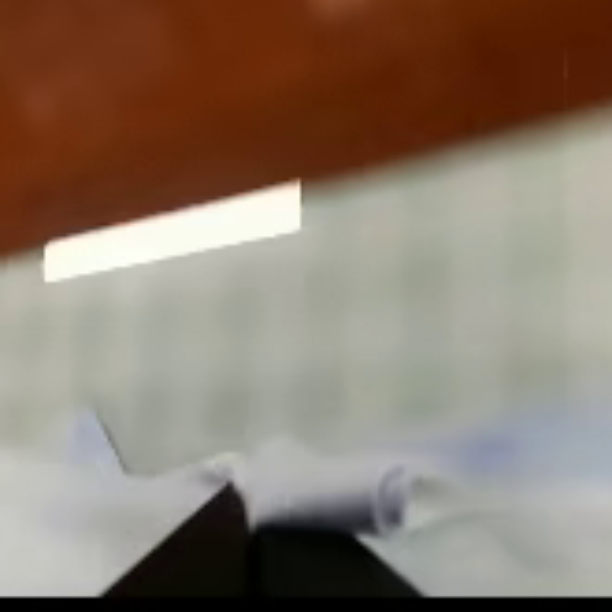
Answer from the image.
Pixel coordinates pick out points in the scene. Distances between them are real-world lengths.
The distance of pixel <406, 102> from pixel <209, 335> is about 24.0 centimetres.
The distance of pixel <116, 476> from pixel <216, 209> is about 24.2 centimetres.
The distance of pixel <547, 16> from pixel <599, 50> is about 4.6 centimetres.
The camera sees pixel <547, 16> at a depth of 62.5 centimetres.
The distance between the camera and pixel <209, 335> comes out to 68.8 centimetres.
